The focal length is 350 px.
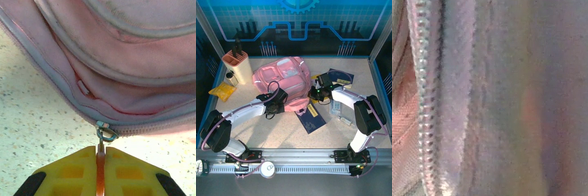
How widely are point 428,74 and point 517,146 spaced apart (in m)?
0.024

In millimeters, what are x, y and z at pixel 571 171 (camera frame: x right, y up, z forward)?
(22, -20, 93)

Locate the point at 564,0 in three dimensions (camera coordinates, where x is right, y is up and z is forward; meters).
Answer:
(0.018, 0.023, 0.089)

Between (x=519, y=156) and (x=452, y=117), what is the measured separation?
1.7 centimetres

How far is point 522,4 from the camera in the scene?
7.3cm

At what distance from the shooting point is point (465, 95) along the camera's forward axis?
0.071 metres

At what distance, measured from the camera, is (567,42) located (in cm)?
9.0

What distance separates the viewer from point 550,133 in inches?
3.56

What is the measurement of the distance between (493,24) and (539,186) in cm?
4.2

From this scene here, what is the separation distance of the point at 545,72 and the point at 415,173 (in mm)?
69

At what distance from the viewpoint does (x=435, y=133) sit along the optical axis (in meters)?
0.073

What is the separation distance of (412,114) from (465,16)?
0.071 metres

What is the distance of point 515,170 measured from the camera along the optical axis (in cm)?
7.4

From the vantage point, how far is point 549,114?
0.090 m

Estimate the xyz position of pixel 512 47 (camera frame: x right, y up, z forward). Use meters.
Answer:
(0.004, 0.010, 0.072)

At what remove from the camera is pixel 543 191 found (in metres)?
0.090

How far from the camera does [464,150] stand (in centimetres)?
7.2
